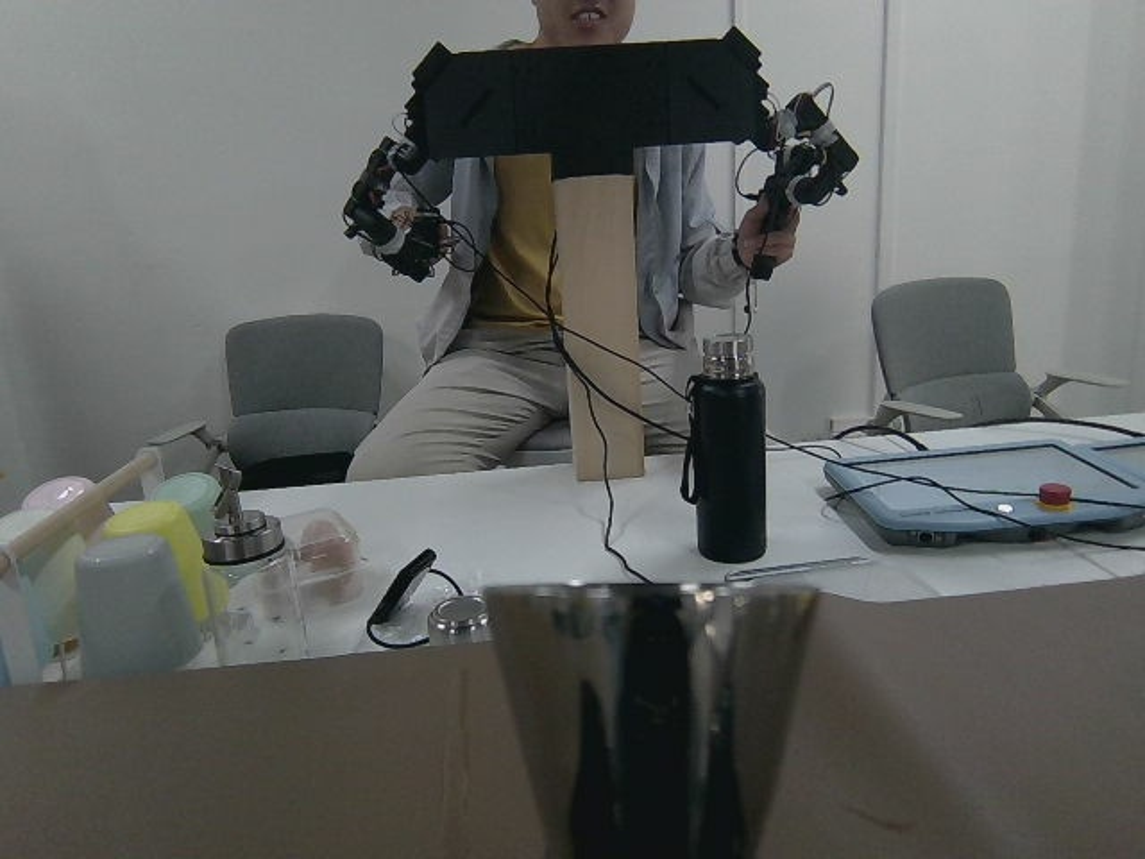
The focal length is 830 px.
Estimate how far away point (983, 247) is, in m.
2.456
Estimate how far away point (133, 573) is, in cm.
53.5
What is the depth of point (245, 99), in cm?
214.2
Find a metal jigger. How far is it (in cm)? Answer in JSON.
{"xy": [653, 689], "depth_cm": 18.5}
